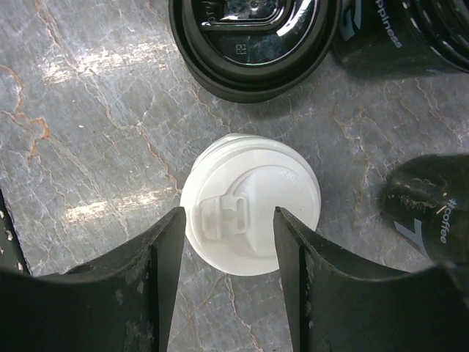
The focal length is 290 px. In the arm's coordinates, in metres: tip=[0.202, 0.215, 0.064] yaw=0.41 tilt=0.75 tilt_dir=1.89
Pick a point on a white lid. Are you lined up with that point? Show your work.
White lid: at (239, 179)
Going straight down, the gripper lands at: (225, 204)
Offset right in the picture ≈ 0.009 m
Offset up in the picture ≈ 0.016 m
Picture right, in the arm's axes = (cos(yaw), sin(yaw)) = (cos(0.41), sin(0.41)) = (0.917, 0.399)
Picture up, in the arm's axes = (-sin(yaw), cos(yaw)) = (-0.399, 0.917)
Move = offset right × picture right + offset up × picture up = 0.009 × (0.917, 0.399) + 0.016 × (-0.399, 0.917) = (0.002, 0.018) m
New position = tip + move = (0.202, 0.215) + (0.002, 0.018) = (0.204, 0.233) m
Length of the move = √(0.002² + 0.018²) = 0.018 m
Lined up (within 0.02 m)? 0.018 < 0.02, so yes
